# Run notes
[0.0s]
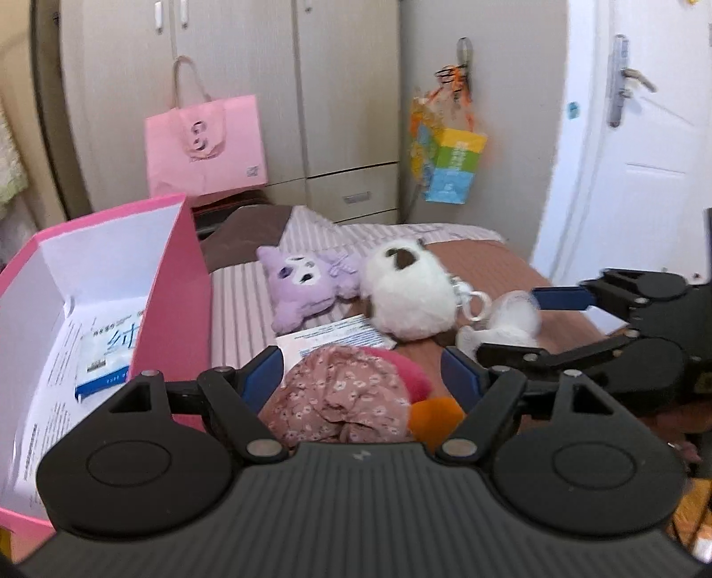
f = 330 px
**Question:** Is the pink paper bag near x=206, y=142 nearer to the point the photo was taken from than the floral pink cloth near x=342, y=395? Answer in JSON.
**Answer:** {"answer": false}

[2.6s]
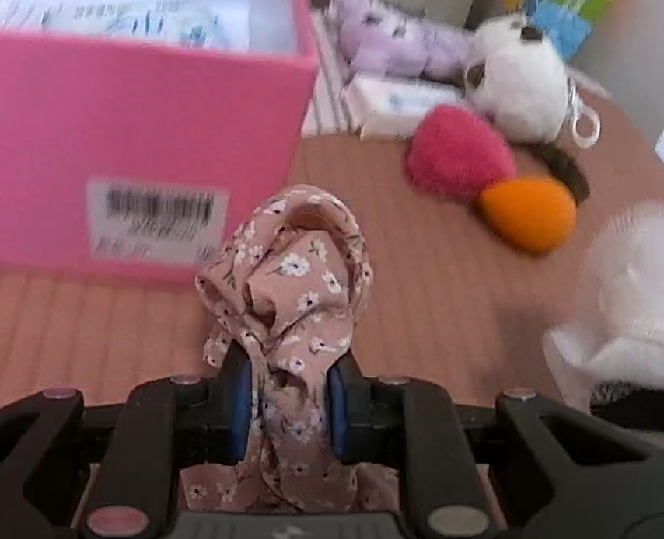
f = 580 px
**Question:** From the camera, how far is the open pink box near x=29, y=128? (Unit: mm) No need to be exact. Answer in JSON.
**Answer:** {"answer_mm": 161}

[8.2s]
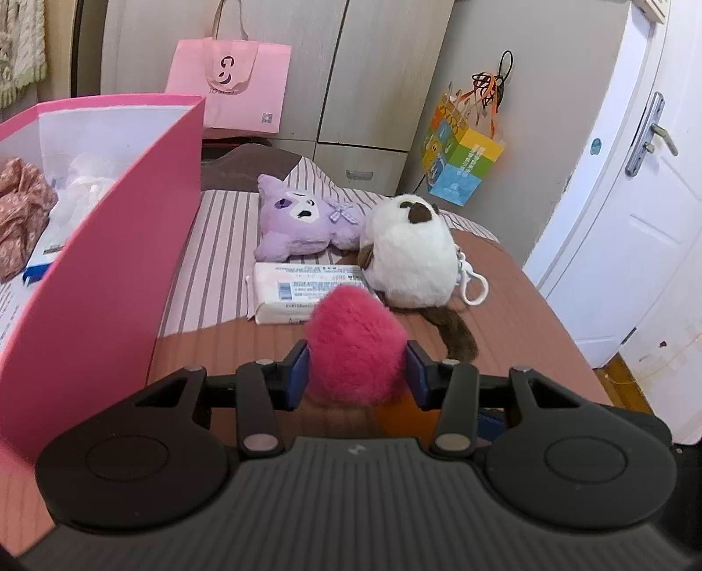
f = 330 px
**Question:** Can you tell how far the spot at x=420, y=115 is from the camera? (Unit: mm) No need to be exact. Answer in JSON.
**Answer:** {"answer_mm": 1018}

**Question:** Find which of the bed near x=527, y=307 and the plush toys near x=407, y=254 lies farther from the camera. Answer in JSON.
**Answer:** {"answer": "bed"}

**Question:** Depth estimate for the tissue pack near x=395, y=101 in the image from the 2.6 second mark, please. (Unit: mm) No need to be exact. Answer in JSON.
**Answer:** {"answer_mm": 337}

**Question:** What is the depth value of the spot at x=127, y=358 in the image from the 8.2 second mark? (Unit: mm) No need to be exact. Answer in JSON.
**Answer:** {"answer_mm": 123}

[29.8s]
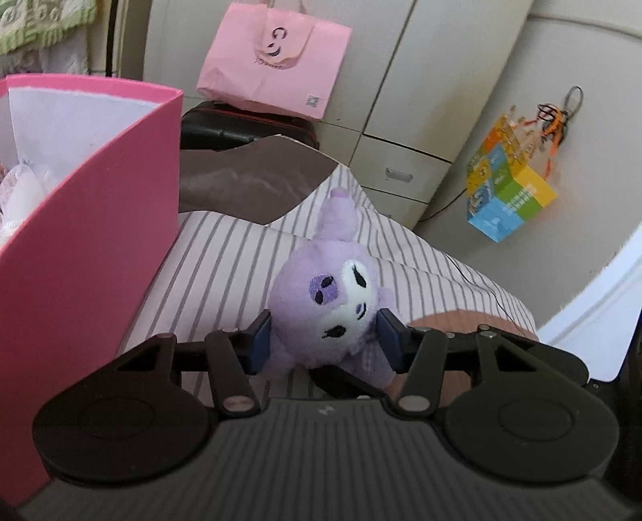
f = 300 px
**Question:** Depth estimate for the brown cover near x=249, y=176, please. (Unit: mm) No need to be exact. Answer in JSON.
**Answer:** {"answer_mm": 319}

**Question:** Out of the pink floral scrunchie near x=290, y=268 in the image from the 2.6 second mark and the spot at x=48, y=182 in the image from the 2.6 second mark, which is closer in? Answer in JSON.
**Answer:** {"answer": "pink floral scrunchie near x=290, y=268 in the image from the 2.6 second mark"}

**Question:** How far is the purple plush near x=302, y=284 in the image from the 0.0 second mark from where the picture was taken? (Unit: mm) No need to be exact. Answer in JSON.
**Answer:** {"answer_mm": 281}

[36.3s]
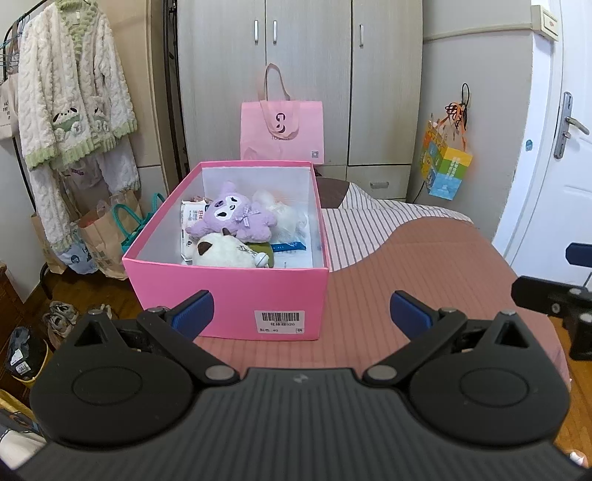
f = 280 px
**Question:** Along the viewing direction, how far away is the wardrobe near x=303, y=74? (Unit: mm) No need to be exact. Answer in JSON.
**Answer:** {"answer_mm": 971}

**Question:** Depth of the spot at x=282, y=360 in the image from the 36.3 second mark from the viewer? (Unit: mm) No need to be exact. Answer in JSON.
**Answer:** {"answer_mm": 267}

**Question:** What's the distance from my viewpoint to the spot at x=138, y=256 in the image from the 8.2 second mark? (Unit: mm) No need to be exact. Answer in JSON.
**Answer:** {"answer_mm": 137}

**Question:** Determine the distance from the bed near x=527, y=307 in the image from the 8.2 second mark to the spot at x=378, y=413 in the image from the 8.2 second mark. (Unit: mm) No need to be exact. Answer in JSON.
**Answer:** {"answer_mm": 218}

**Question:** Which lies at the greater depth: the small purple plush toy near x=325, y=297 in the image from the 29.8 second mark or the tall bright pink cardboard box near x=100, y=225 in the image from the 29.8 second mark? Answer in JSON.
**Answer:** {"answer": "small purple plush toy"}

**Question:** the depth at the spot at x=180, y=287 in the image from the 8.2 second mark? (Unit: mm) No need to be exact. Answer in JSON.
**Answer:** {"answer_mm": 210}

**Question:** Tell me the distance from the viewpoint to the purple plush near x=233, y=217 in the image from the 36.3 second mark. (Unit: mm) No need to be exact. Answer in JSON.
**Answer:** {"answer_mm": 365}

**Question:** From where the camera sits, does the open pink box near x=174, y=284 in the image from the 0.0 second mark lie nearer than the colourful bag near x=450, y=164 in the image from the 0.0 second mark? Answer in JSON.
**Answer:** {"answer": true}

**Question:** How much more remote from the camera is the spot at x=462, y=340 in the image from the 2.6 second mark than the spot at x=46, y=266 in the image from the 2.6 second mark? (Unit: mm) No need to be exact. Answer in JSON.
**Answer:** {"answer_mm": 41}

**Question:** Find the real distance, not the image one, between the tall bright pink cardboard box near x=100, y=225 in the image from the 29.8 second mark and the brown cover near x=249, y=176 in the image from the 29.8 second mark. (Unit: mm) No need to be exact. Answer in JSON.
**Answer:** {"answer_mm": 234}

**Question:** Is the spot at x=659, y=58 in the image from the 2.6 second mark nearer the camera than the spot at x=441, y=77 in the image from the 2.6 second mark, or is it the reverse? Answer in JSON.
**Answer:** {"answer": "spot at x=441, y=77 in the image from the 2.6 second mark"}

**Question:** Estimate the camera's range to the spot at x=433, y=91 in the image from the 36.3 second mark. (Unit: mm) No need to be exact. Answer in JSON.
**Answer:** {"answer_mm": 999}

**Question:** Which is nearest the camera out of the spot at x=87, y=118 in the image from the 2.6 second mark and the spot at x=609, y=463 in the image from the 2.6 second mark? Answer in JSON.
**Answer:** {"answer": "spot at x=609, y=463 in the image from the 2.6 second mark"}

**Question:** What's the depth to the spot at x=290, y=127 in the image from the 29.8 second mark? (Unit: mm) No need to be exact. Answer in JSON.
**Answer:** {"answer_mm": 674}

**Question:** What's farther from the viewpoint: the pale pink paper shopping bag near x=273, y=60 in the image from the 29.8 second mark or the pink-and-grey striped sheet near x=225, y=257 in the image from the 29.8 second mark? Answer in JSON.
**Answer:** {"answer": "pale pink paper shopping bag"}

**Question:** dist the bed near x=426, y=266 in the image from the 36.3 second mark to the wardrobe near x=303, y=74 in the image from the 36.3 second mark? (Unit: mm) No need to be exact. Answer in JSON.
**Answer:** {"answer_mm": 897}

